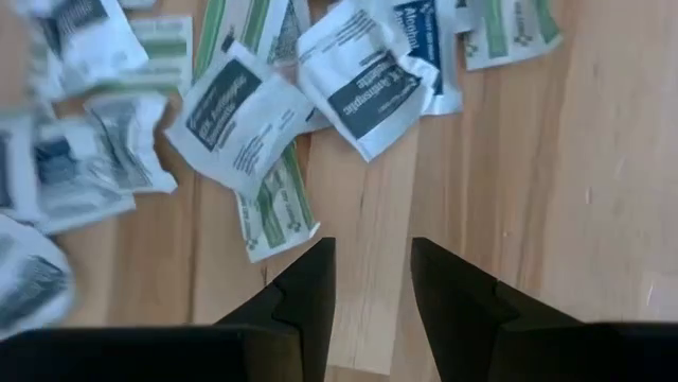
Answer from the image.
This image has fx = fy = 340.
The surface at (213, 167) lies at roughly 0.15 m from the camera.
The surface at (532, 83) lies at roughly 0.13 m from the camera.
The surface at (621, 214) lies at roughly 0.13 m from the camera.
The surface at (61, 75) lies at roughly 0.15 m from the camera.
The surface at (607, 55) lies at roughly 0.13 m from the camera.
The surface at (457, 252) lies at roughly 0.14 m from the camera.
